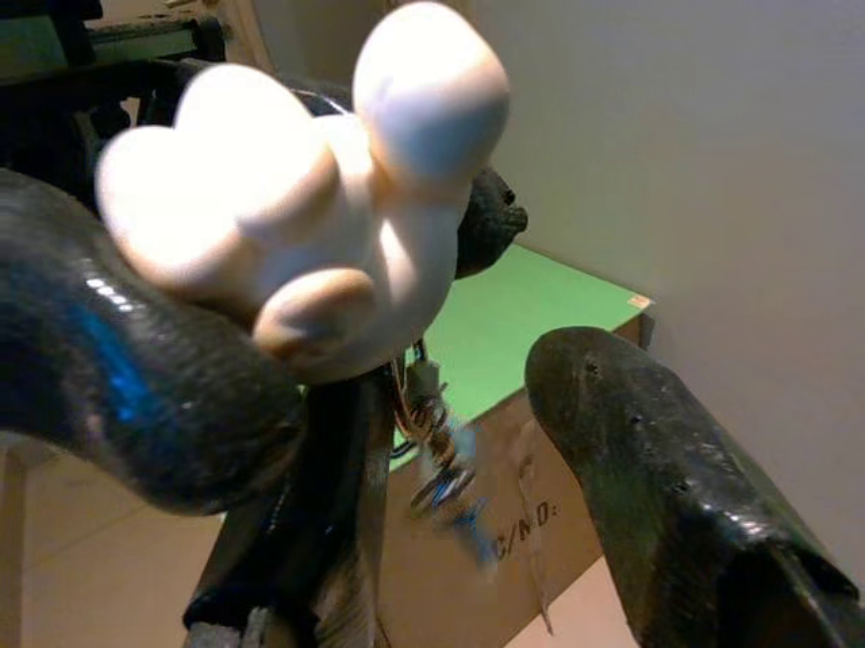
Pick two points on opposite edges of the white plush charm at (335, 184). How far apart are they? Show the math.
Physical size: about 4.5 cm
Edge pixels: (186, 299), (498, 61)
Size in pixels = sqrt((498 - 186)^2 + (299 - 61)^2) = 392 px
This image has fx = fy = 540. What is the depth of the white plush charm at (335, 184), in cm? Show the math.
Distance = focal length * physical size / size in pixels = 540 * 4.5 / 392 = 6.2 cm
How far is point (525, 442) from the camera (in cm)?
67.4
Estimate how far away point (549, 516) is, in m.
0.772
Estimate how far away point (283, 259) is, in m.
0.061
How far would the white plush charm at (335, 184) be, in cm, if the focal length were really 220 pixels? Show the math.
Distance = focal length * physical size / size in pixels = 220 * 4.5 / 392 = 2.5 cm
